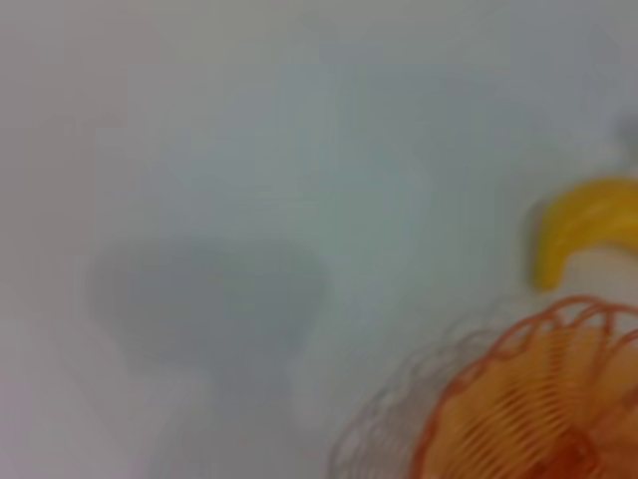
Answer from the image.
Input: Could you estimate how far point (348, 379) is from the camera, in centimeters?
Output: 29.2 centimeters.
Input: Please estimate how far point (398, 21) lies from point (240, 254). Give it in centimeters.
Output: 20.8 centimeters
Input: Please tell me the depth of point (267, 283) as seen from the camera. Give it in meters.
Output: It's 0.304 meters away.
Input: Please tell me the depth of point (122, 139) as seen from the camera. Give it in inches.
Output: I'd say 12.5 inches.
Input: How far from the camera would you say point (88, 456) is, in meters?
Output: It's 0.249 meters away.
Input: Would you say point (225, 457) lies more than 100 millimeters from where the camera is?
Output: Yes
